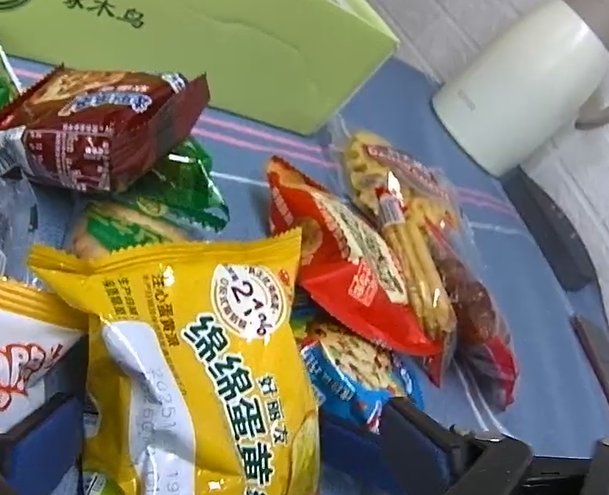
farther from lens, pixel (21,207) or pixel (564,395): Pixel (564,395)
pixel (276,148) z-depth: 35 centimeters
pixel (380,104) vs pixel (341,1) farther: Pixel (380,104)
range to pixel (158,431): 13 centimeters
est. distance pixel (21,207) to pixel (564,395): 42 centimeters
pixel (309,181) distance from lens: 29 centimeters
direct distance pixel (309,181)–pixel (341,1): 16 centimeters
